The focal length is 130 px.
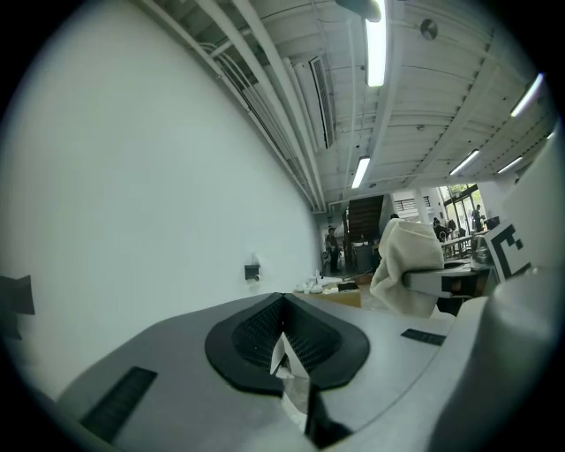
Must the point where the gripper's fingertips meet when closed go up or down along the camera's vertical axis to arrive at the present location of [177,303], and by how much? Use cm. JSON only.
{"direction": "down", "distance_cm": 27.0}

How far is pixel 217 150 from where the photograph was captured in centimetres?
78.9

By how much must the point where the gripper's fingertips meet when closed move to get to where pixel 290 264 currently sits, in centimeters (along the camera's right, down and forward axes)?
(11.1, 47.5, 166.2)

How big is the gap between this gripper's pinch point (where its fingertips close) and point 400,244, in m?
0.165

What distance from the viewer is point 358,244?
171.84 inches

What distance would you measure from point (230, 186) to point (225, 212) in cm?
20.9

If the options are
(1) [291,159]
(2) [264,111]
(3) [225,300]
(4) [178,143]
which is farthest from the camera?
(1) [291,159]

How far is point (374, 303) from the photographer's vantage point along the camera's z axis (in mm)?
2139

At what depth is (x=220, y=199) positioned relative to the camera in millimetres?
780

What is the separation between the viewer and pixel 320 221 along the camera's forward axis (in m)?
4.852

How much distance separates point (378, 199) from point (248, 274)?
5402 millimetres

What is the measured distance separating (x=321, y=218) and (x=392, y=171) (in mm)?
2775

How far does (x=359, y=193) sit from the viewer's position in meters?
4.017

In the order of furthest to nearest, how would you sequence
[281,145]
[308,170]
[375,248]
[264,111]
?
1. [375,248]
2. [308,170]
3. [281,145]
4. [264,111]

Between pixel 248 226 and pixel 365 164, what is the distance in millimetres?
2408

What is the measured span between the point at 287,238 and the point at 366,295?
2.534 metres

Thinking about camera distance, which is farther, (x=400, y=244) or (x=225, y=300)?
(x=225, y=300)

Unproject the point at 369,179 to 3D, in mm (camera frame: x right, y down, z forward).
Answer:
(2459, -1301, 3260)

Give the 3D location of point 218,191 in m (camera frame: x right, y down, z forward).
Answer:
(-0.398, -0.217, 0.774)

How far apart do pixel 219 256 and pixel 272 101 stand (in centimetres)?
143.5

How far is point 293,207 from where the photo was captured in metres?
2.422

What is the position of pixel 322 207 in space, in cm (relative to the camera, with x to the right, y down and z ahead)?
(137.1, -60.5, 438.6)

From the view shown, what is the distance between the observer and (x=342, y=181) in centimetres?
345.3

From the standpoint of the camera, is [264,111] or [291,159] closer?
[264,111]

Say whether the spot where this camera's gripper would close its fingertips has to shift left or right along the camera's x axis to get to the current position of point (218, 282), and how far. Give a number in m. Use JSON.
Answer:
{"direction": "left", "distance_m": 0.357}

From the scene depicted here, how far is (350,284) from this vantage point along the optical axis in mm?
1603

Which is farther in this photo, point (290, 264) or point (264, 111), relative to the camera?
point (290, 264)
